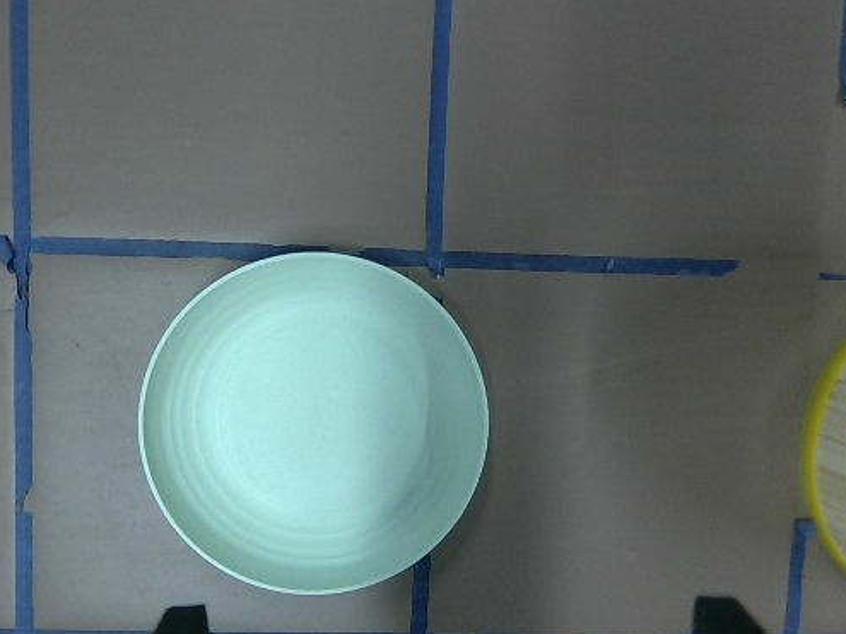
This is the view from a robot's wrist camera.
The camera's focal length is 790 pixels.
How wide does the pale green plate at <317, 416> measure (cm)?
Just about 20.1 cm.
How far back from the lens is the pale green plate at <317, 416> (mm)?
Looks like 481 mm.
